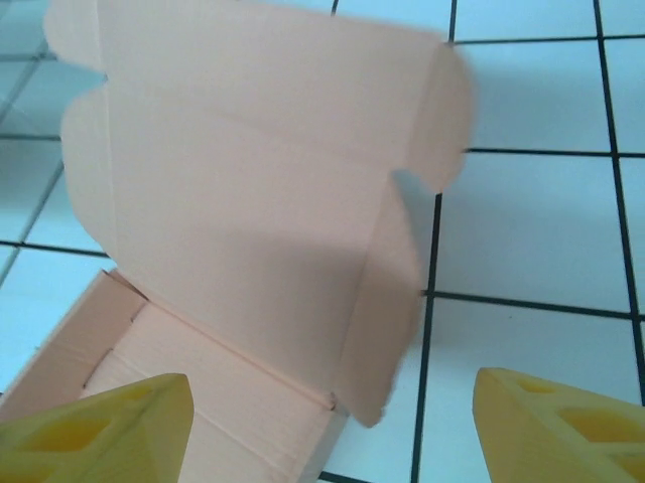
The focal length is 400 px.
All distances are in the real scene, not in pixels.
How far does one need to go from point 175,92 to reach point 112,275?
122mm

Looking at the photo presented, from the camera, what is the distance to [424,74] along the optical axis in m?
0.111

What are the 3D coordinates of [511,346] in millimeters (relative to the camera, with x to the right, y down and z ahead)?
(97, 52, 203)

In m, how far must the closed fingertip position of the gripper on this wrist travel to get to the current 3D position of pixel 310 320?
0.067

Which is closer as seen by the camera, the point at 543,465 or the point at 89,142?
the point at 543,465

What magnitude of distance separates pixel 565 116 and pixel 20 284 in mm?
390

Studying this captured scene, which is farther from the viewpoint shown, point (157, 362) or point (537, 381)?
point (157, 362)

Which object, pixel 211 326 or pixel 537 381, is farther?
pixel 211 326

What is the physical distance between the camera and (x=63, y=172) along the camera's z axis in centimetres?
32.3

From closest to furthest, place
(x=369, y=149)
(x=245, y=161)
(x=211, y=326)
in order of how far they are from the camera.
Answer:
(x=369, y=149), (x=245, y=161), (x=211, y=326)

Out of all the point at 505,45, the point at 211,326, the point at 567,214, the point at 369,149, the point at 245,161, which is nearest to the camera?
the point at 369,149

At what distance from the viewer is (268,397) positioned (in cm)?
21.5

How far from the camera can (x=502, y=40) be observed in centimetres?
29.3

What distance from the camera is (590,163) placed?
23.8 cm

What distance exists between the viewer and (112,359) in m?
0.243

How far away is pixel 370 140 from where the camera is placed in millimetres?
124

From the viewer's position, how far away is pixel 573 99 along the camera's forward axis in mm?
259

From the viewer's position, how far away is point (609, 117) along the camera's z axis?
0.248 m

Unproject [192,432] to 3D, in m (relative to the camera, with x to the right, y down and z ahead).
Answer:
(-0.070, 0.101, 0.215)

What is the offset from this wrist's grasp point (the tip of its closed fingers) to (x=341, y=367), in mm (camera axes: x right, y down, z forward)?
(5, 14, 65)

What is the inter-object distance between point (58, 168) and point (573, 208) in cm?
37.8

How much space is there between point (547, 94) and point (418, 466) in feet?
0.803

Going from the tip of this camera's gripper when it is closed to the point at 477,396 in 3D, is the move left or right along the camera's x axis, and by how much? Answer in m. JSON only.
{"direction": "right", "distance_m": 0.034}

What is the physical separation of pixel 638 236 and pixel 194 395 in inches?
10.25

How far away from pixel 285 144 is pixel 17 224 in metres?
0.281

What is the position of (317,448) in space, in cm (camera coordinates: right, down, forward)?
(-0.2, 10.0, 19.6)

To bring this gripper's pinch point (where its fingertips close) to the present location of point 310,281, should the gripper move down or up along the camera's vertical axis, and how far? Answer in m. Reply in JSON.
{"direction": "up", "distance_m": 0.021}
